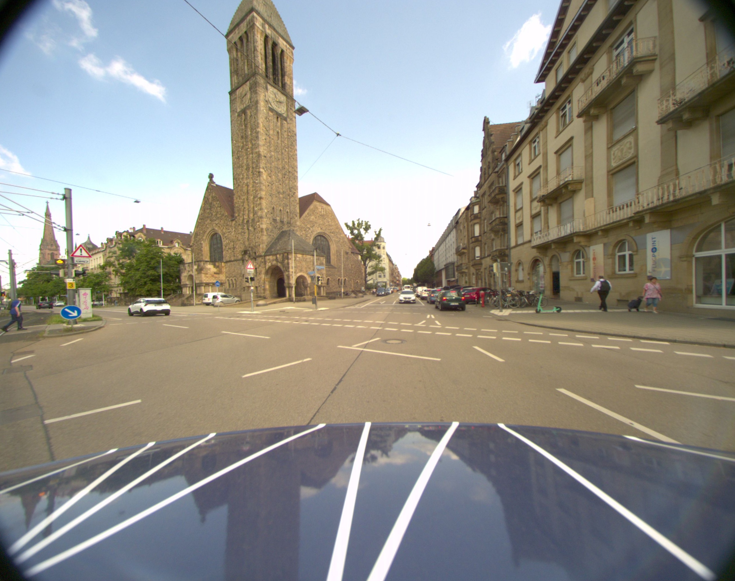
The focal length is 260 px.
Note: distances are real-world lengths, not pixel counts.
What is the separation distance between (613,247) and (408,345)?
47.7 ft

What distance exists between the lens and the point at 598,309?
15.5 meters

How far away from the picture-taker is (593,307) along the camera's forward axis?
635 inches

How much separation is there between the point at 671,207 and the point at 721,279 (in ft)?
10.4

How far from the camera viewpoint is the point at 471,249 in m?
46.8

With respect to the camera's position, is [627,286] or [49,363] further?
[627,286]

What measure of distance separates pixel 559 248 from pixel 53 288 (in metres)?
114

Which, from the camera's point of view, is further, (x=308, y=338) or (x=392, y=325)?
(x=392, y=325)

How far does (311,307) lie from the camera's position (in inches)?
1054

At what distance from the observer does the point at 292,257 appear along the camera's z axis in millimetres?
34340

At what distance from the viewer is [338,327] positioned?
475 inches

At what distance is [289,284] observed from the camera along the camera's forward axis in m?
34.0

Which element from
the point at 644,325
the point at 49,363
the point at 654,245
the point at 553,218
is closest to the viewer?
the point at 49,363

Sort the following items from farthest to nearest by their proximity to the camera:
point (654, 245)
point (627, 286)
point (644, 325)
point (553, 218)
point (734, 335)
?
point (553, 218) → point (627, 286) → point (654, 245) → point (644, 325) → point (734, 335)

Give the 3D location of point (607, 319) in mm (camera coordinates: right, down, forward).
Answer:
(11302, 1348, 12151)

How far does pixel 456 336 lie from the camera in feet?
31.4

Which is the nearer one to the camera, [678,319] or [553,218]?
[678,319]

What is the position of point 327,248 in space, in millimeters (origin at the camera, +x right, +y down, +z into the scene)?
(-7989, -8319, 51693)

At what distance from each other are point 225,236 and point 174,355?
134 feet

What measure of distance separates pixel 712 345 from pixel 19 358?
19506 mm

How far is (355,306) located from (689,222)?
22661 millimetres

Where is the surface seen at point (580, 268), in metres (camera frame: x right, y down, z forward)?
(14.88, -1.52, 18.10)

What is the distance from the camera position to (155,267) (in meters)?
46.5
